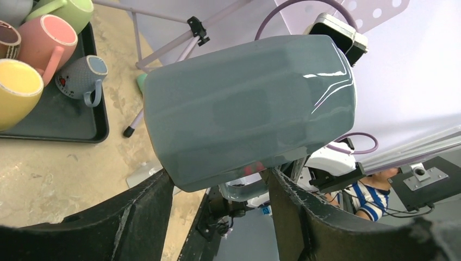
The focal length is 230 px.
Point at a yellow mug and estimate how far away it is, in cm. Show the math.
Location: (21, 81)
Opposite edges: (21, 62), (21, 119)
Apparent size = 119 - 62 = 57 px
Physical size ≈ 8.4 cm
Distance = focal length × physical size / apparent size = 230 × 8.4 / 57 = 33.9 cm
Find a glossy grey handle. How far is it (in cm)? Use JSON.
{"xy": [92, 104], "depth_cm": 48.1}
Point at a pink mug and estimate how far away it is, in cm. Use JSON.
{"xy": [48, 35], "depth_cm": 38.0}
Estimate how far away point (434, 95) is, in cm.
75.1
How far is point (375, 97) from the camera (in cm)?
78.2
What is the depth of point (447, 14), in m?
0.643
